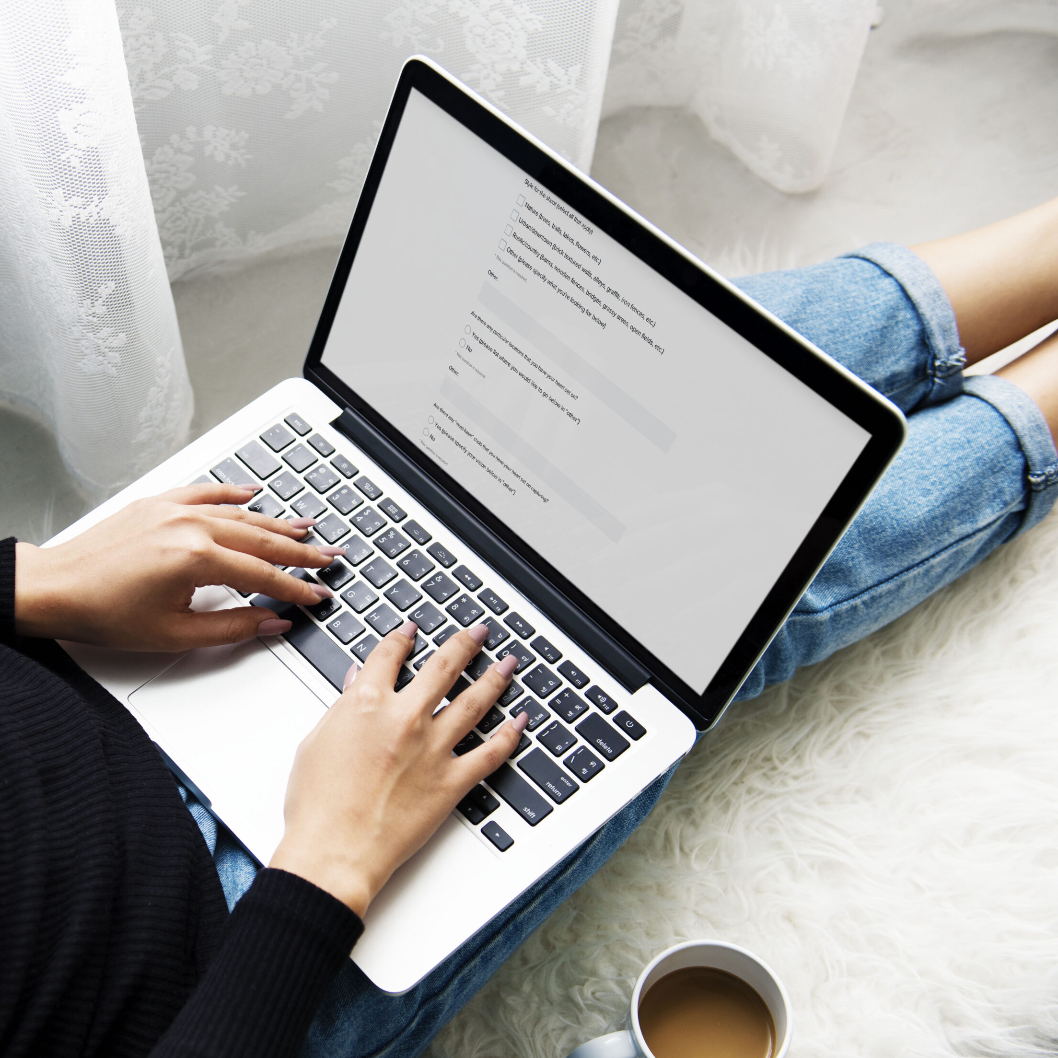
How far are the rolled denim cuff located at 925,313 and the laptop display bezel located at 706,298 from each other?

around 271 millimetres

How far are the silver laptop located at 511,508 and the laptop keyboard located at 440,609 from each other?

around 60 millimetres

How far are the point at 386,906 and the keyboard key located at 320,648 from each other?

around 133 millimetres

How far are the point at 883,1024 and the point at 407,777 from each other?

around 337 millimetres

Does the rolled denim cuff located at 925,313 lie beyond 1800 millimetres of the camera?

nope

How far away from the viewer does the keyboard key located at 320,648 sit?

around 823 millimetres

